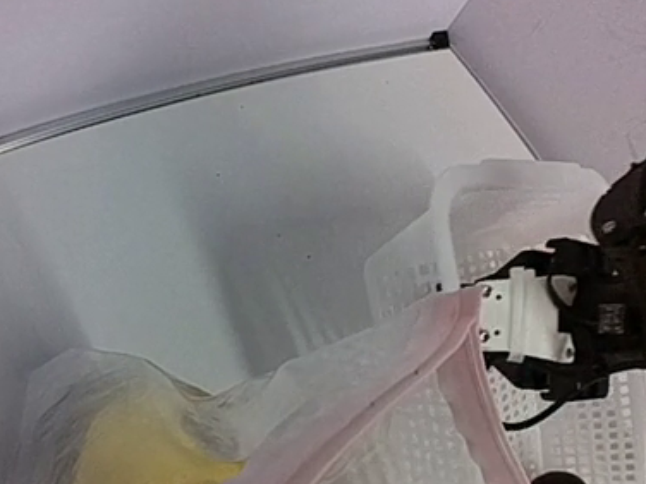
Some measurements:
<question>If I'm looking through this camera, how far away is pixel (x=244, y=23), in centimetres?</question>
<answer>It's roughly 56.0 cm from the lens.</answer>
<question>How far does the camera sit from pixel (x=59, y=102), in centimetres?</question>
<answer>It's 49.6 cm away.</answer>
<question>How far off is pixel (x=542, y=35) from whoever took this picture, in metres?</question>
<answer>0.702 m, roughly.</answer>
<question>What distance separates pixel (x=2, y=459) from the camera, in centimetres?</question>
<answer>I'd say 34.8 cm.</answer>
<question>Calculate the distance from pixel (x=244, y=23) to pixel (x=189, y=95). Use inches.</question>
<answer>The distance is about 3.7 in.</answer>
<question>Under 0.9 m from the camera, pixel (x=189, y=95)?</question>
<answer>Yes.</answer>
